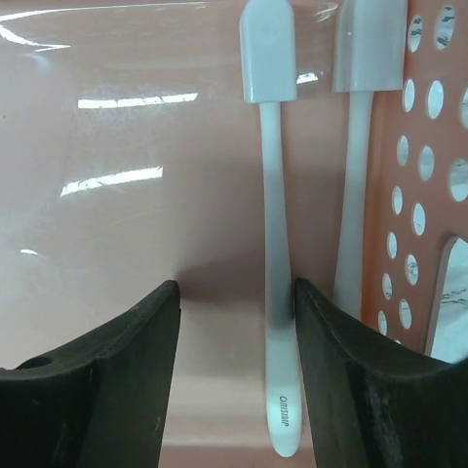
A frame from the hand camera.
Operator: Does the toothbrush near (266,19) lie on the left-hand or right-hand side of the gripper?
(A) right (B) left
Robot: A
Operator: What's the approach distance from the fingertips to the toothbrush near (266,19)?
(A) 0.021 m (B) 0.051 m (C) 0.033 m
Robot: C
